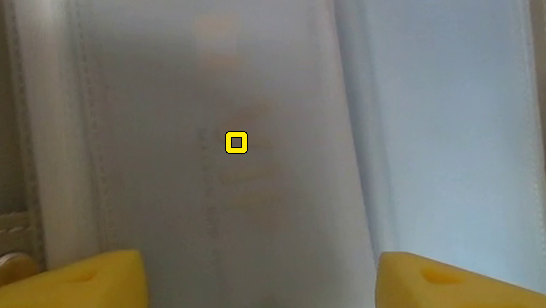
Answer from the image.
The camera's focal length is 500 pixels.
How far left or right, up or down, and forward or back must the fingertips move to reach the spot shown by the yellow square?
0.005 m left; 0.018 m up; 0.018 m forward
